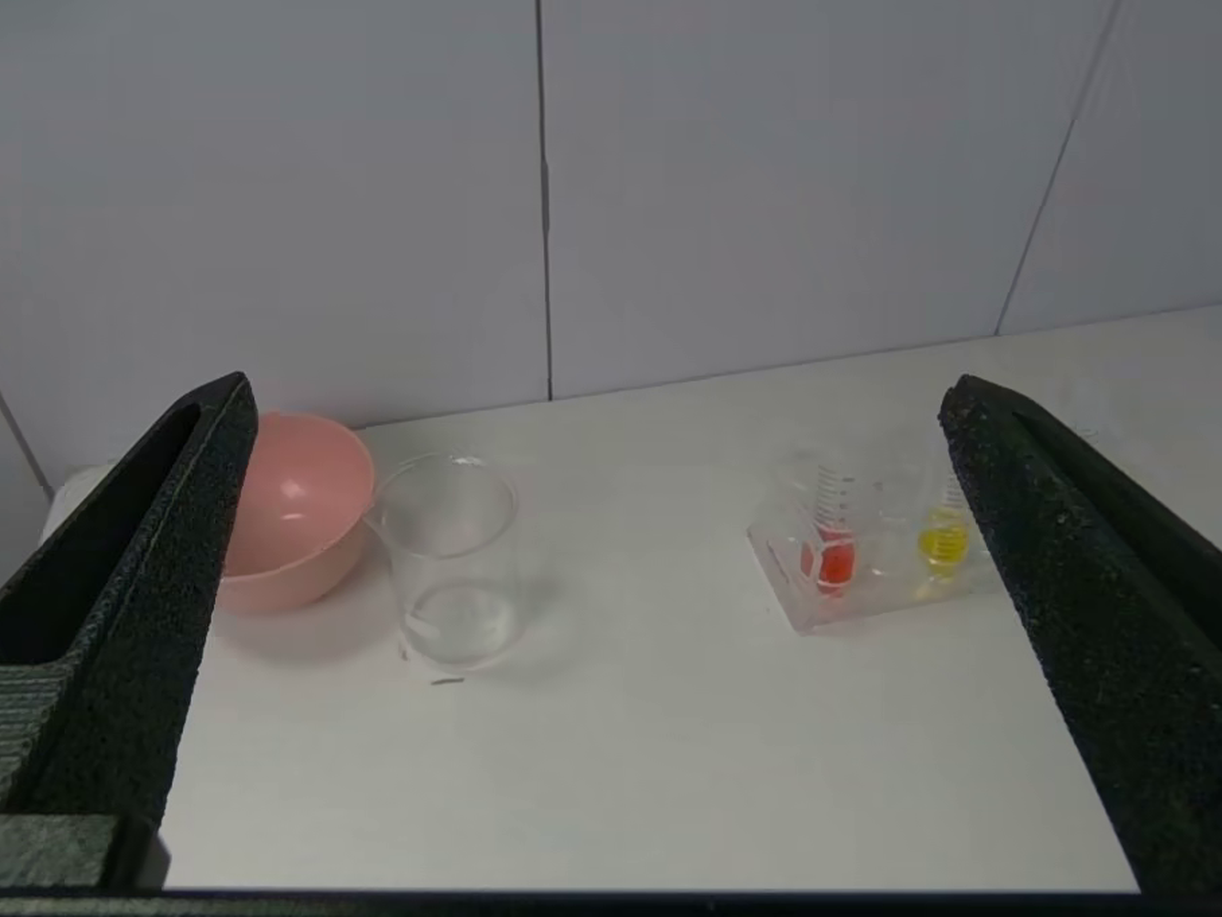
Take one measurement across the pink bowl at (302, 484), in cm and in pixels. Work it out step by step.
Actual span ≈ 13.0 cm
Edge pixels: (280, 609), (326, 419)
Apparent span = sqrt((326 - 280)^2 + (609 - 419)^2) = 195 px
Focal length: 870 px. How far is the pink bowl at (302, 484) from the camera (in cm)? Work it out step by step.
Depth = focal length * actual span / apparent span = 870 * 13.0 / 195 = 58.0 cm
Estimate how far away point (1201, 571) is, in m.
0.08
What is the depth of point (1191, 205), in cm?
69.9
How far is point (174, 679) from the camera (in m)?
0.09
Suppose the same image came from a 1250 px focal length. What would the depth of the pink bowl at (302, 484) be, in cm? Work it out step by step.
Depth = focal length * actual span / apparent span = 1250 * 13.0 / 195 = 83.3 cm
